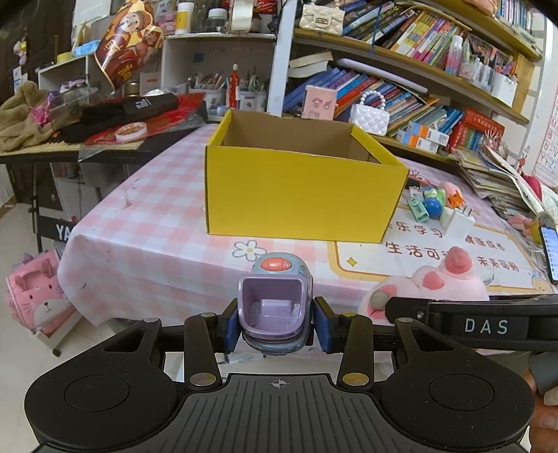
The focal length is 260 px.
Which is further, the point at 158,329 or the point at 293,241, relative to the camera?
the point at 293,241

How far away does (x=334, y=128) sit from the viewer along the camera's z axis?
1.466 ft

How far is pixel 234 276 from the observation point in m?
0.283

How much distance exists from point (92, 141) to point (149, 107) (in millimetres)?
178

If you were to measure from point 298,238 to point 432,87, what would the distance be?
84.0 cm

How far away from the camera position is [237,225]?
314 millimetres

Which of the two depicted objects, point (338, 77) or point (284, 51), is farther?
point (338, 77)

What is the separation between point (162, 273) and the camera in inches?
11.56

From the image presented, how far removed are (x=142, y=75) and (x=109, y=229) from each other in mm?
780

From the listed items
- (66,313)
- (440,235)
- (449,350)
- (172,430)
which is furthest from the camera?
(66,313)

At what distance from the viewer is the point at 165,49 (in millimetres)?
637

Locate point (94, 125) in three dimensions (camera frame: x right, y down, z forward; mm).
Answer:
(-515, -316, 529)

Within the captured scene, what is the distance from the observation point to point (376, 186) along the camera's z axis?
11.44 inches

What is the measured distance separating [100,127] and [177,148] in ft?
0.885

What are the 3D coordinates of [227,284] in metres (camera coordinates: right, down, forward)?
(-0.062, 0.051, 0.290)

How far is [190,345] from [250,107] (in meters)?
0.901

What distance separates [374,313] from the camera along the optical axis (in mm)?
173

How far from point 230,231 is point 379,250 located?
0.658 feet

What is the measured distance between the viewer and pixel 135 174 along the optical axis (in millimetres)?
421

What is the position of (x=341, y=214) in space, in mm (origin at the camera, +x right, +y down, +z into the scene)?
(74, -31, 313)

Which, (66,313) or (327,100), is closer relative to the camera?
(327,100)

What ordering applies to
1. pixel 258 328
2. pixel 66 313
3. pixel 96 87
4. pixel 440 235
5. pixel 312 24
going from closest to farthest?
1. pixel 258 328
2. pixel 440 235
3. pixel 312 24
4. pixel 96 87
5. pixel 66 313
